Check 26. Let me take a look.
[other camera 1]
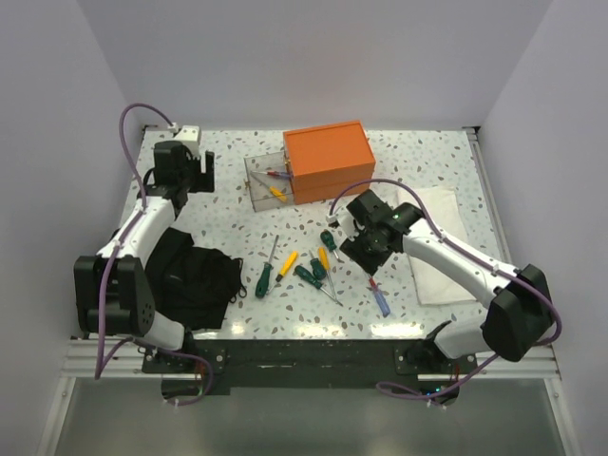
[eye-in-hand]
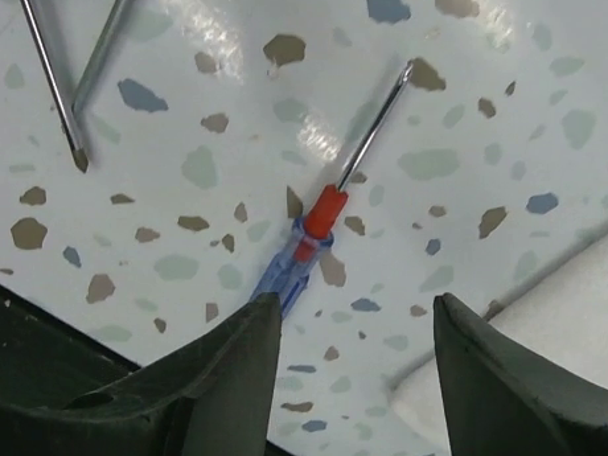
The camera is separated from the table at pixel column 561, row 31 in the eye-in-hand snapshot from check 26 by 200 mm.
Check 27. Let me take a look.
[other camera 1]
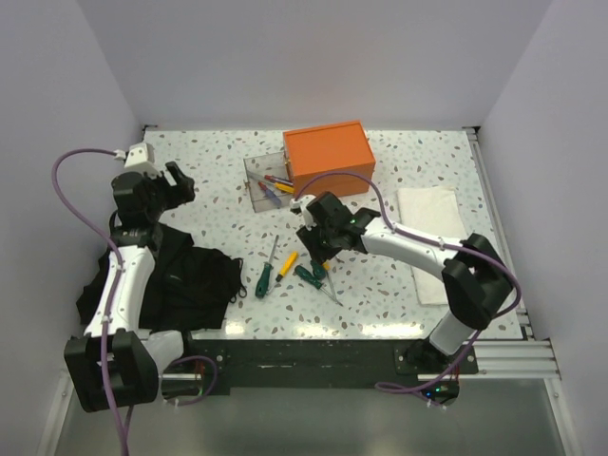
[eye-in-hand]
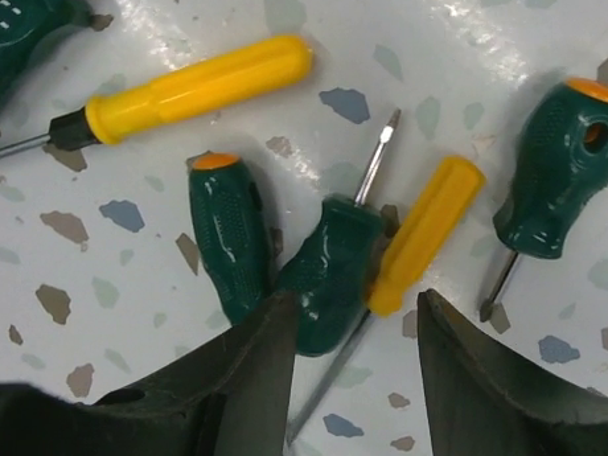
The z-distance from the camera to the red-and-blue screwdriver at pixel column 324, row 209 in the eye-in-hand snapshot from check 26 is 231 mm.
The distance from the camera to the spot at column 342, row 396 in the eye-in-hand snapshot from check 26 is 317 mm.
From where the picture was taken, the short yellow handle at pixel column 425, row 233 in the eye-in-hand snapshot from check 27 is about 186 mm away.
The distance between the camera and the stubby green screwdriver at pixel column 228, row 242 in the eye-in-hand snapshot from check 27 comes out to 192 mm.
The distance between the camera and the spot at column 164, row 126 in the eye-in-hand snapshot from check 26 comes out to 223 mm.
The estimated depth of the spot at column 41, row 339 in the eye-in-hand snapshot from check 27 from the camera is 251 mm.
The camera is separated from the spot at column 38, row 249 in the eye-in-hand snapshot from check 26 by 255 mm.
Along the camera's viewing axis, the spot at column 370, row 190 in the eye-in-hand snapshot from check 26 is 240 mm out.
